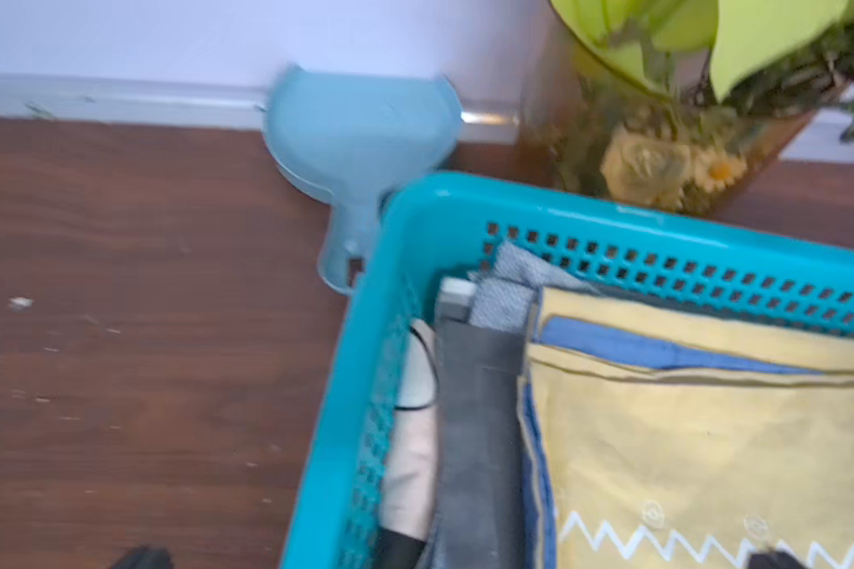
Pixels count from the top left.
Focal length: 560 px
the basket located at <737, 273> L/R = right
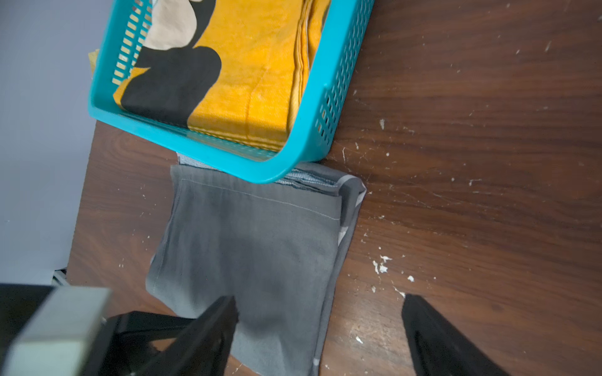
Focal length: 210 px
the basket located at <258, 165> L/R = left
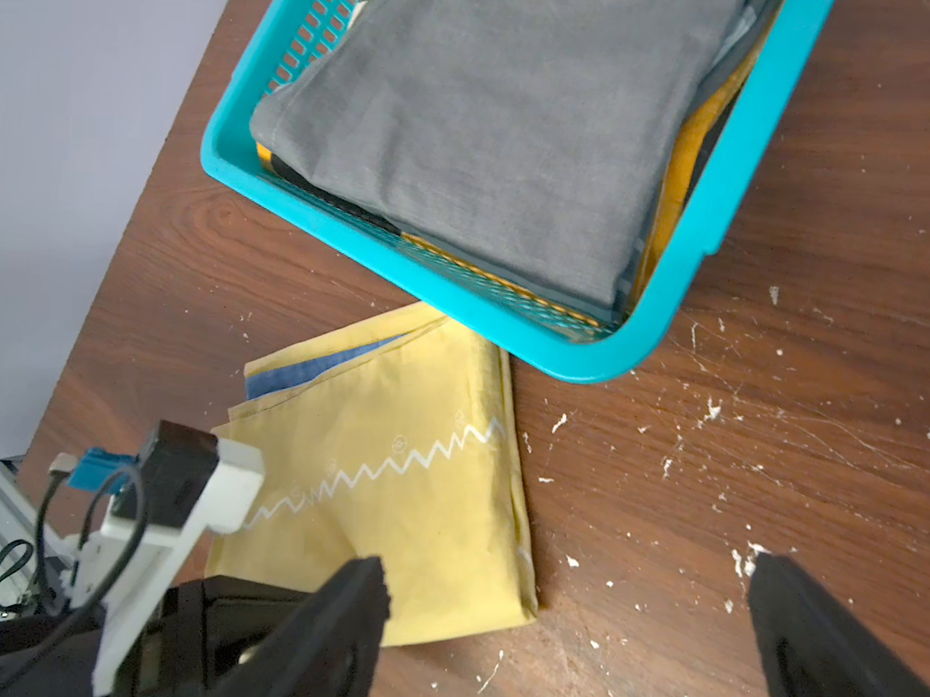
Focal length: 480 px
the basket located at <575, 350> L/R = right
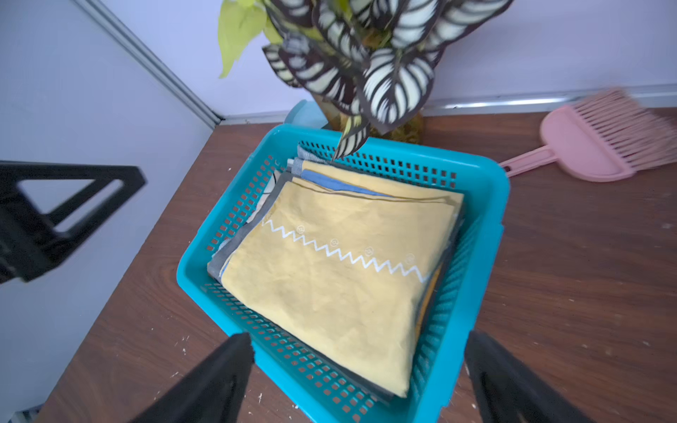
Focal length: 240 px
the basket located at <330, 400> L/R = left
